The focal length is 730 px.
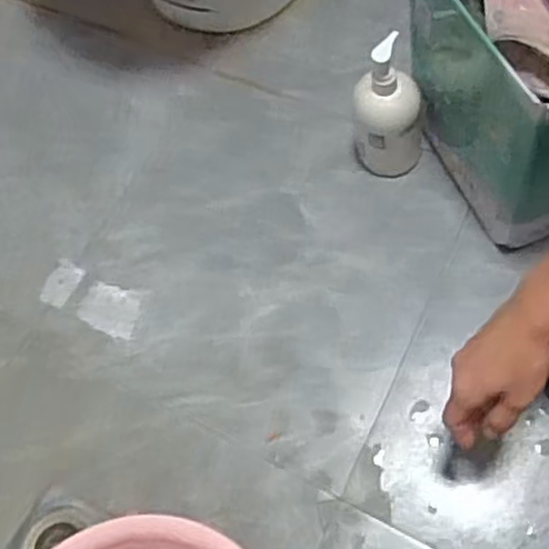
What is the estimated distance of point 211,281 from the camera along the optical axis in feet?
2.81

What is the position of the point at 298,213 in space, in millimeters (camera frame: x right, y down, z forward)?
(30, -74, 863)

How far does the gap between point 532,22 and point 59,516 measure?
657 millimetres

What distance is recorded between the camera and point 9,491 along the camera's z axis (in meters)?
0.82

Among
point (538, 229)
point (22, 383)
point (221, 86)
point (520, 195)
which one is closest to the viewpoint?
point (520, 195)

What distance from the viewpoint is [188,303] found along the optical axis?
0.85 m

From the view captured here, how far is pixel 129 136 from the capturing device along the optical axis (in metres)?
0.94

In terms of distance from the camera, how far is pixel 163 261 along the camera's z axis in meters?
0.88

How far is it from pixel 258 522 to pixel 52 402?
0.26 metres

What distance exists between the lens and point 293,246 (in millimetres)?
851

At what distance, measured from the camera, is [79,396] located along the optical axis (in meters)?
0.84

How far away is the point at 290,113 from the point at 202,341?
0.30 m

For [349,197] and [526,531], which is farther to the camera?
[349,197]

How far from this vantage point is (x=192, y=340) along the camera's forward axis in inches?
32.97

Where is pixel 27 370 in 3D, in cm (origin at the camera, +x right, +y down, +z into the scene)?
(-26.7, 9.9, 86.3)

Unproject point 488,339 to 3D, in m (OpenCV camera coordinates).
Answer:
(0.159, 0.046, 0.536)

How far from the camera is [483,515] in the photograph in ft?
2.35

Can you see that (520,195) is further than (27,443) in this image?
No

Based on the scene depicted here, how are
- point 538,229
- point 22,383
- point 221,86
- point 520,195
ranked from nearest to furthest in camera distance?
point 520,195 → point 538,229 → point 22,383 → point 221,86

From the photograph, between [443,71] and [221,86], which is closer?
[443,71]

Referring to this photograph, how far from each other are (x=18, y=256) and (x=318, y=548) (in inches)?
18.90

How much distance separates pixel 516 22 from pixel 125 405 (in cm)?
55.5

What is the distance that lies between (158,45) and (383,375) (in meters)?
0.54
